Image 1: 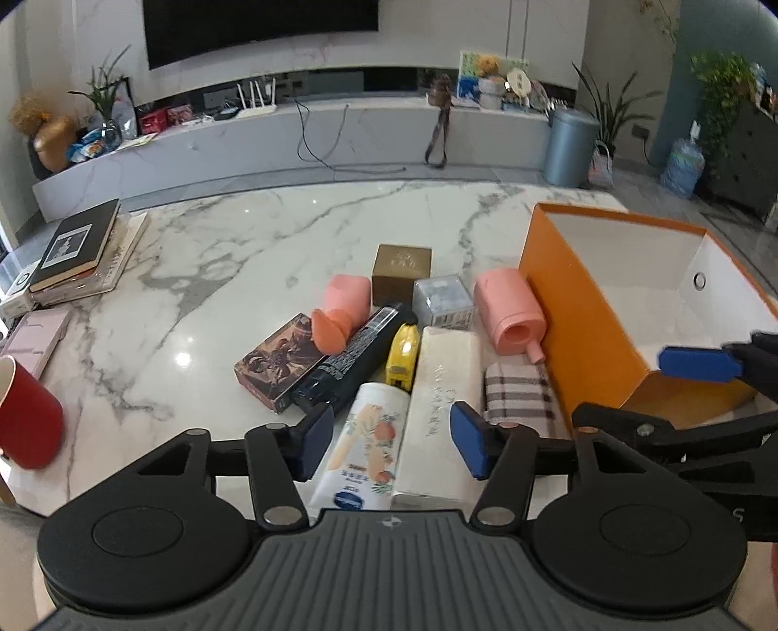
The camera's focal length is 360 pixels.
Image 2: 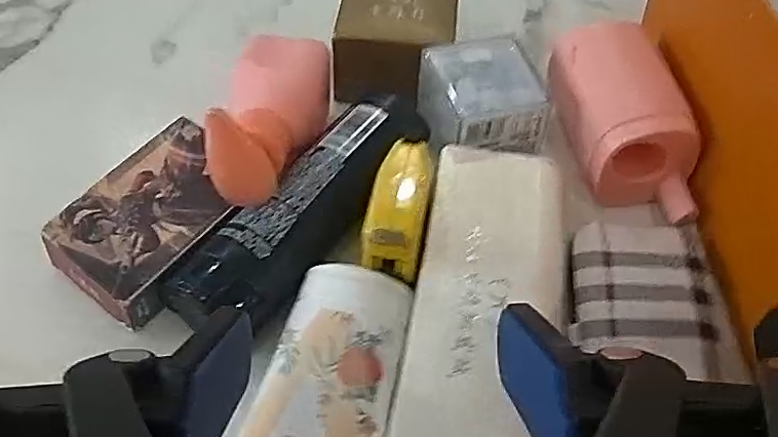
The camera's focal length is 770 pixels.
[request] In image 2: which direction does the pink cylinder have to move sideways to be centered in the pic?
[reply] Left.
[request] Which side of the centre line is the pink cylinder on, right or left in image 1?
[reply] Right.
